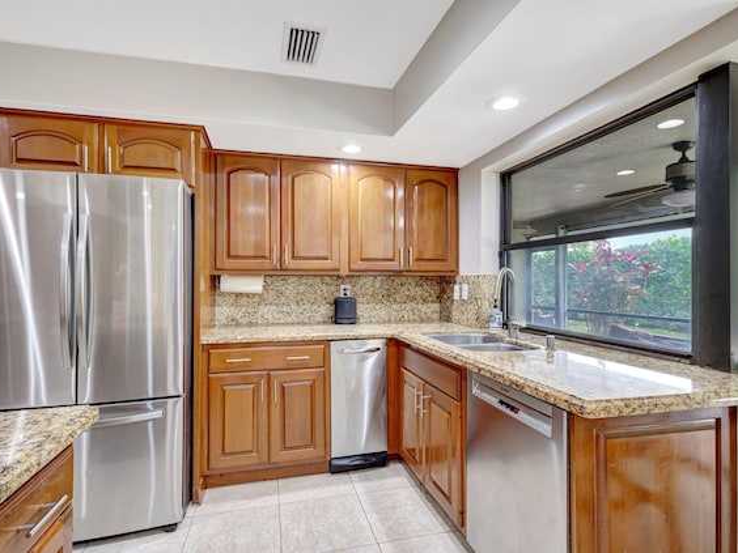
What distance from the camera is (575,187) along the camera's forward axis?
2306mm

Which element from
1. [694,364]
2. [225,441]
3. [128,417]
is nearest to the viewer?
[694,364]

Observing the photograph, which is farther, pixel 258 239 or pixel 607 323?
pixel 258 239

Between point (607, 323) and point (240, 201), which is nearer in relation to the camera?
point (607, 323)

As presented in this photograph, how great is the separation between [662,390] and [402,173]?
226 cm

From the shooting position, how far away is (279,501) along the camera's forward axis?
2.23 meters

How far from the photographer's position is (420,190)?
10.1 feet

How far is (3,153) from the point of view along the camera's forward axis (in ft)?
6.26

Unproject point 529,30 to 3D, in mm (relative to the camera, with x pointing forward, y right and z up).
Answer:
(1389, 578, 891)

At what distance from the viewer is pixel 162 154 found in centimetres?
213

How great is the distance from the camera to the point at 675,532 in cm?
127

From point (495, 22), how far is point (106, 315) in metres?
2.14

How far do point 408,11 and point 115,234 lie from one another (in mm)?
1747

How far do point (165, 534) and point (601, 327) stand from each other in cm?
257

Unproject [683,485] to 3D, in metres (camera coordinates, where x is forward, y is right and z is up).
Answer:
(1.28, 1.03, -0.69)

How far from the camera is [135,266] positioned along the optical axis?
74.3 inches

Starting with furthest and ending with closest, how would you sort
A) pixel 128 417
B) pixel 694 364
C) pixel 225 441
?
pixel 225 441
pixel 128 417
pixel 694 364

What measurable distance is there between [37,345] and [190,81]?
5.15 ft

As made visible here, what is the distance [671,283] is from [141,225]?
8.42 ft

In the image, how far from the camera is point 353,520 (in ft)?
6.73

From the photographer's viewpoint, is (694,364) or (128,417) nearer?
(694,364)

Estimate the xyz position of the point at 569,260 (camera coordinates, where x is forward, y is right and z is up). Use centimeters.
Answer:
(233, 121, 10)

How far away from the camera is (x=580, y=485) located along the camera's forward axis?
1212 millimetres
